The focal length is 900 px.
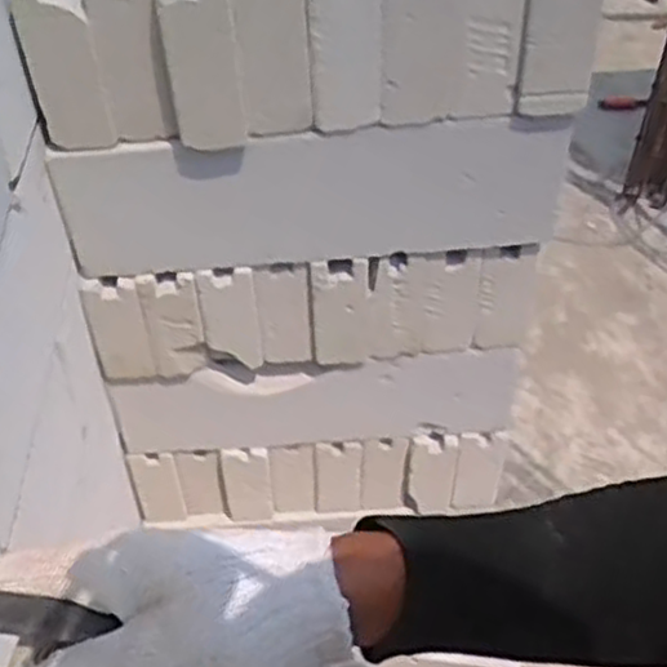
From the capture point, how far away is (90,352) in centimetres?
117.0

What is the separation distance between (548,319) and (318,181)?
1.169 metres

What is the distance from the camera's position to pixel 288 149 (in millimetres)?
980

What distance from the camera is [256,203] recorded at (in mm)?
1047

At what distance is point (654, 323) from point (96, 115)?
1.511m

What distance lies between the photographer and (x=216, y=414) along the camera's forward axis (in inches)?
53.21

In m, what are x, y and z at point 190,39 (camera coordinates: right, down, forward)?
(-0.142, -0.292, 0.863)

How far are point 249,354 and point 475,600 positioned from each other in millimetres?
850

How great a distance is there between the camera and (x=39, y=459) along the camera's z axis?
95.6 cm

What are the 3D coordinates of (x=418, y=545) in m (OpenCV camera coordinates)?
(0.036, 0.089, 0.400)

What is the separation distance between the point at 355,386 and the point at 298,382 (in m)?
0.083

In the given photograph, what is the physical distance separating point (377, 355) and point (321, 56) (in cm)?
49.6

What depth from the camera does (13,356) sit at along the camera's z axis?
0.859 meters

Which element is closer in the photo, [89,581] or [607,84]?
[89,581]

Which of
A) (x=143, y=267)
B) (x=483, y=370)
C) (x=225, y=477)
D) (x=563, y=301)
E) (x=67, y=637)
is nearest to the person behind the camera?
(x=67, y=637)

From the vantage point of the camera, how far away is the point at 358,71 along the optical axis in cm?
90.7

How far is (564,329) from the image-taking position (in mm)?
2053

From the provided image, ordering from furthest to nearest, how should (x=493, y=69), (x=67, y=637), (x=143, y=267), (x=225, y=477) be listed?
(x=225, y=477)
(x=143, y=267)
(x=493, y=69)
(x=67, y=637)

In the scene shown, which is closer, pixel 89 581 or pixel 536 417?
pixel 89 581

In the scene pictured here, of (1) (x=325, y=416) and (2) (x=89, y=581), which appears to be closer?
(2) (x=89, y=581)

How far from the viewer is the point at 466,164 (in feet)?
3.333

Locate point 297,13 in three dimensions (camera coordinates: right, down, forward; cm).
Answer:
(-3.5, -31.1, 84.9)

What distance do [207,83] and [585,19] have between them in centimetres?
38.7
